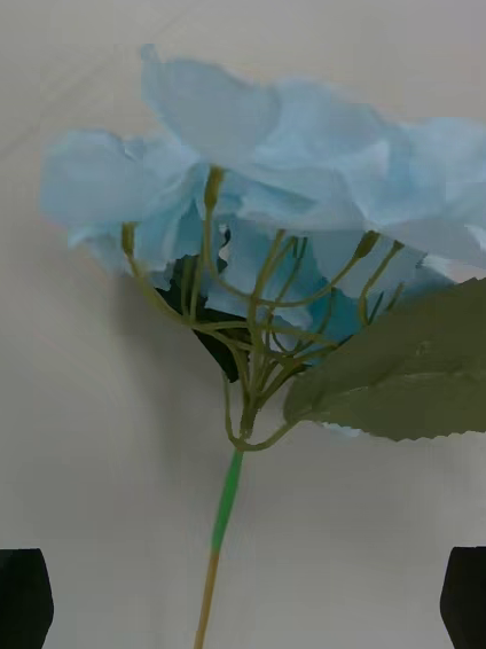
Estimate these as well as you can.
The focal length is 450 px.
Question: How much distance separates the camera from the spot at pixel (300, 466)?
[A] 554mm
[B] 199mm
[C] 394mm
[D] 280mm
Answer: B

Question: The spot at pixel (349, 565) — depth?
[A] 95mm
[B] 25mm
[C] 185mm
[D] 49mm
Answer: C

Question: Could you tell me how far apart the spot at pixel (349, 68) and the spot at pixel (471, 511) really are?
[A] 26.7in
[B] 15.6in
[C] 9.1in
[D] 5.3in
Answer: C

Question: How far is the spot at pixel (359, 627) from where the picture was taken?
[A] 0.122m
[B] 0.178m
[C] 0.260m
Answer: B

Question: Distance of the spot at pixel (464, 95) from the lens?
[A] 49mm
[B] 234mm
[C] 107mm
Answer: B

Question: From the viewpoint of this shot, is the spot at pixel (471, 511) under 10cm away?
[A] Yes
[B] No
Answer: B

